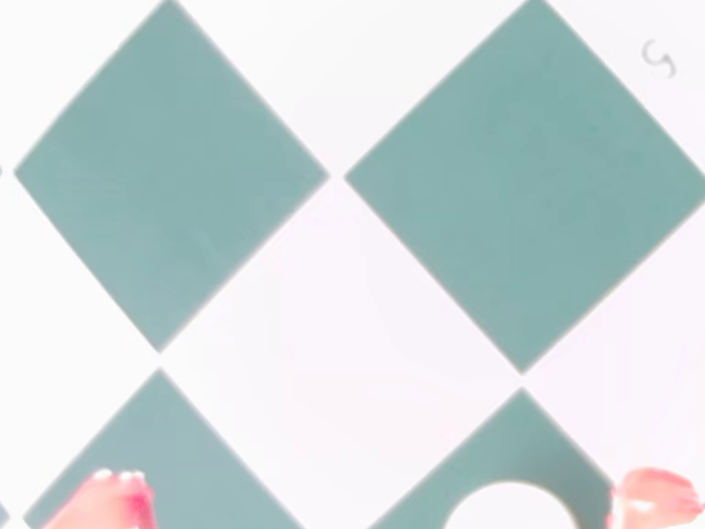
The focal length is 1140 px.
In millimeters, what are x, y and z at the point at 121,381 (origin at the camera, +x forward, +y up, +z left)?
(167, -18, 35)

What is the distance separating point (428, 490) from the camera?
0.523ft

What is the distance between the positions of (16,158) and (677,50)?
10.0cm

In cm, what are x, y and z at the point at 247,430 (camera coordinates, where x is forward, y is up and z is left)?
(16.4, -2.4, 1.6)

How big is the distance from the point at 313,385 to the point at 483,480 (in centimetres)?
2.8

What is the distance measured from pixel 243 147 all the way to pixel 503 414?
53mm

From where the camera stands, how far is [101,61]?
6.48 inches

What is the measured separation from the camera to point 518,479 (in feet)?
0.51

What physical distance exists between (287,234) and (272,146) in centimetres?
1.3

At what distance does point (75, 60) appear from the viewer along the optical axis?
6.51 inches

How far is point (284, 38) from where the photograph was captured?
159mm

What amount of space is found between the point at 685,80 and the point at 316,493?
0.08 metres

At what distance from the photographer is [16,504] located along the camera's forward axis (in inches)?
6.76

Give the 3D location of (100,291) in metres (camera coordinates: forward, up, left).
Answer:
(0.166, -0.004, 0.038)

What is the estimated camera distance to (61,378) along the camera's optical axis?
0.17m

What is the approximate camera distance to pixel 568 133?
0.15 meters

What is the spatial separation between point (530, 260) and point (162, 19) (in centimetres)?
6.5

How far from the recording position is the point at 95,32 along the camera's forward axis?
0.17 metres
